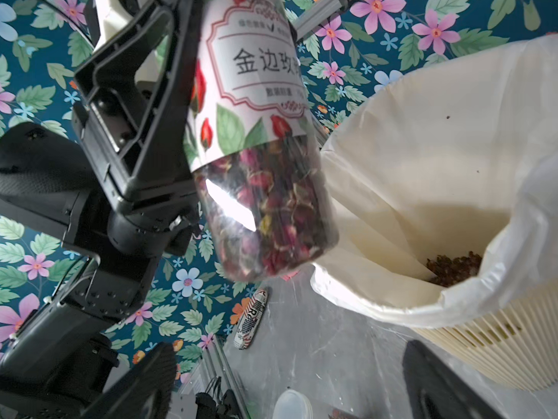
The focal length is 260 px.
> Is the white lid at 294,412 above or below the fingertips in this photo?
below
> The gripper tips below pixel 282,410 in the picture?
no
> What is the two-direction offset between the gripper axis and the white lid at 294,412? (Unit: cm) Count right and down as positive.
(1.4, 27.2)
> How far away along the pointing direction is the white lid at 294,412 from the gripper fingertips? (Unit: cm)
12.0
